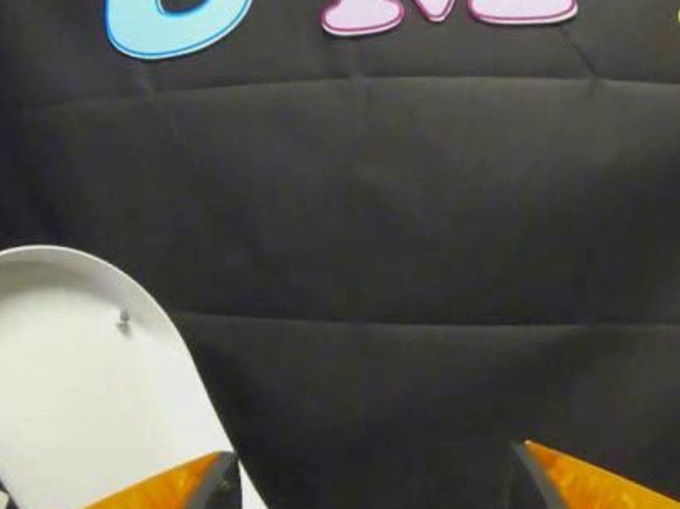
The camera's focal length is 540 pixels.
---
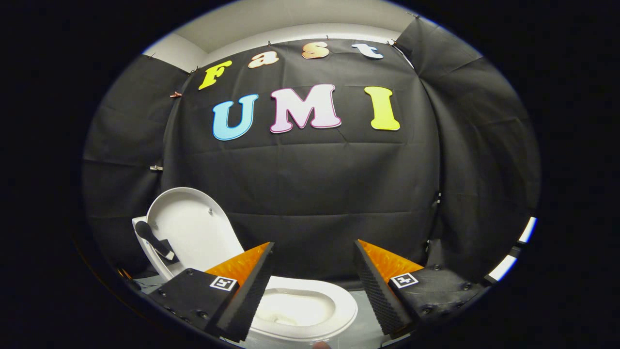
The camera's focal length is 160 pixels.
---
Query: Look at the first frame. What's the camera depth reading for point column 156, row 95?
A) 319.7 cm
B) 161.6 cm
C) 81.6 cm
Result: C
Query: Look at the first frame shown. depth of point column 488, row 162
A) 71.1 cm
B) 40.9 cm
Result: A
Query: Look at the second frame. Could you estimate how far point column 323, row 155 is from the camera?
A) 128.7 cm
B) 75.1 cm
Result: B
